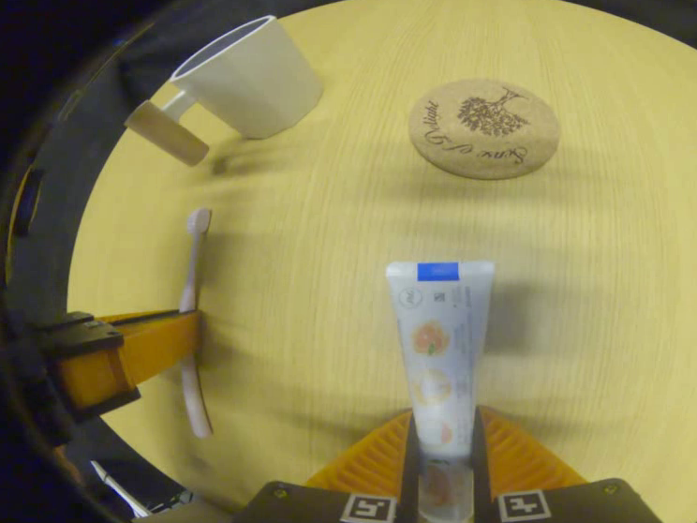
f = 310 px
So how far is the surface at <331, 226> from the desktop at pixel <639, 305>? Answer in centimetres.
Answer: Just about 17.7cm.
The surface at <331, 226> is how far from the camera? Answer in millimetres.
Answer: Approximately 167mm.
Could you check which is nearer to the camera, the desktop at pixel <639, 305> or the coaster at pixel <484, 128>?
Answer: I'd say the desktop.
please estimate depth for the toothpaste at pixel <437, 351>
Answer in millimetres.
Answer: Estimated at 98mm.
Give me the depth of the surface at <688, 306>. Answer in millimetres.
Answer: Maybe 83mm.
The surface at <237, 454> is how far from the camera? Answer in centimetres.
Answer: Looks like 16.7cm.
